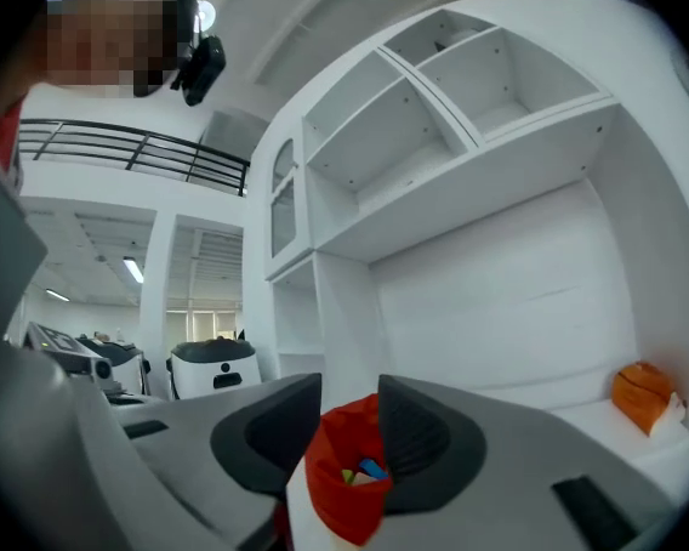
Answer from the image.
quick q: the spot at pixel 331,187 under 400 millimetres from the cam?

no

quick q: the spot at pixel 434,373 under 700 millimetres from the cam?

yes

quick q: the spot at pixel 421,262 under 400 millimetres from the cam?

no

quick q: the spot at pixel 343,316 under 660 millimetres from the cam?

yes

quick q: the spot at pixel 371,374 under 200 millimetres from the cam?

no

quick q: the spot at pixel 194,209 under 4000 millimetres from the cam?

yes

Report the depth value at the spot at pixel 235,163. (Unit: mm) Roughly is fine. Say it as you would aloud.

two thousand two hundred seventy-one millimetres

